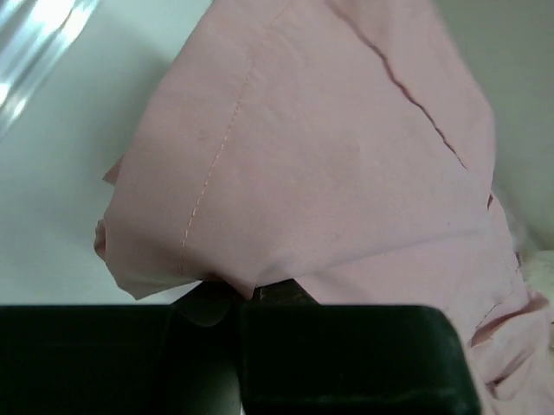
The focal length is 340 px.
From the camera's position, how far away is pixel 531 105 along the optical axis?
16.13 inches

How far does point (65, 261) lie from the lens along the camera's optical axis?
342mm

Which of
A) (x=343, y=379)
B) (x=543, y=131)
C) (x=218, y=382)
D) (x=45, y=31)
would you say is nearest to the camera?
(x=343, y=379)

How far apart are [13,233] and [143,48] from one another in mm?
218

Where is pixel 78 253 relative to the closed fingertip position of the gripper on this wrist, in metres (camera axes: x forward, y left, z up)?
(0.197, 0.192, -0.027)

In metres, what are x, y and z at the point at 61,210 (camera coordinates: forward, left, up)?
(0.332, 0.206, 0.000)

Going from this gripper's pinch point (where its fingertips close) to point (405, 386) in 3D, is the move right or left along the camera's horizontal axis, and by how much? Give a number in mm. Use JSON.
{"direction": "right", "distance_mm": 17}

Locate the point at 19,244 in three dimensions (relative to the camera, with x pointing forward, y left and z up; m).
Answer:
(0.323, 0.241, -0.032)

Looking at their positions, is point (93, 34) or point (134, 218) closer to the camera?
point (134, 218)

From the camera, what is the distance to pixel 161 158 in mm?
109

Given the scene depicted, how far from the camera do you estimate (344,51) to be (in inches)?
8.25

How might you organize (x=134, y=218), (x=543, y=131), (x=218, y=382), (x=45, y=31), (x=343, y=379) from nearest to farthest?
1. (x=343, y=379)
2. (x=218, y=382)
3. (x=134, y=218)
4. (x=45, y=31)
5. (x=543, y=131)

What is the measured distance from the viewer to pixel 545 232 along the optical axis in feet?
2.198

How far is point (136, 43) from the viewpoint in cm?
33.2

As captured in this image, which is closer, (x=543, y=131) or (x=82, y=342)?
(x=82, y=342)

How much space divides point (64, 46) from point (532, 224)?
822 millimetres

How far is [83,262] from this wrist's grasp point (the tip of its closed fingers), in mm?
277

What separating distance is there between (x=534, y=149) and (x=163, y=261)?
21.89 inches

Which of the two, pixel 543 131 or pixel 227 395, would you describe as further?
pixel 543 131

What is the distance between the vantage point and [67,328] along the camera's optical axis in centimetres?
3.3

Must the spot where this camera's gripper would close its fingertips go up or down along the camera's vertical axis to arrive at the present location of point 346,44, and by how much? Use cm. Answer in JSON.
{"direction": "up", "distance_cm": 12.1}

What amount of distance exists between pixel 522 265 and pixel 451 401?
837 mm

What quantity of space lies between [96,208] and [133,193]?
276mm

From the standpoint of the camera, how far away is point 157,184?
0.349 feet

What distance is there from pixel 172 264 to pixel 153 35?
312 mm

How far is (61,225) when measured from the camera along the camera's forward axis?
335 millimetres

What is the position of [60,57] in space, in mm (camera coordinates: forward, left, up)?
(310, 194, 141)
